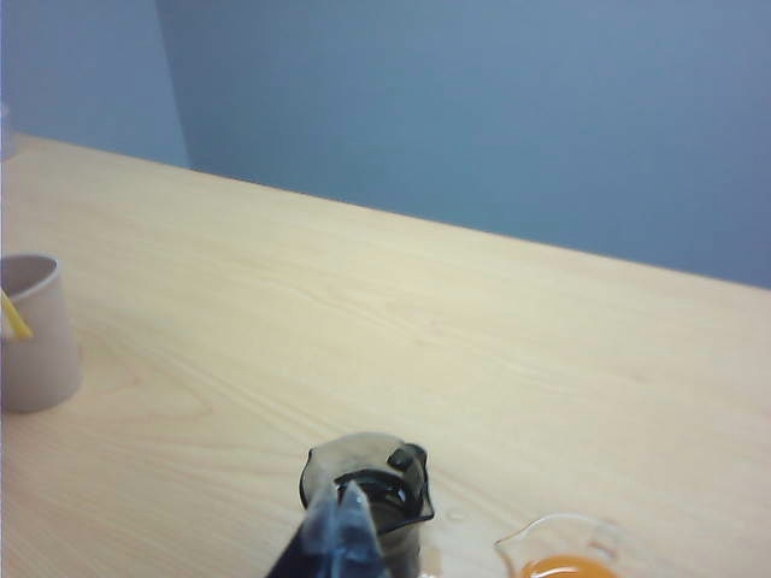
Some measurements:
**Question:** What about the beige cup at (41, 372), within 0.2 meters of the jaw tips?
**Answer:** no

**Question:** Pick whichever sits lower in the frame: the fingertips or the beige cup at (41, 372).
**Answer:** the fingertips

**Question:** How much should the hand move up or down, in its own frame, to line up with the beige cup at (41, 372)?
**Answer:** 0.161 meters down

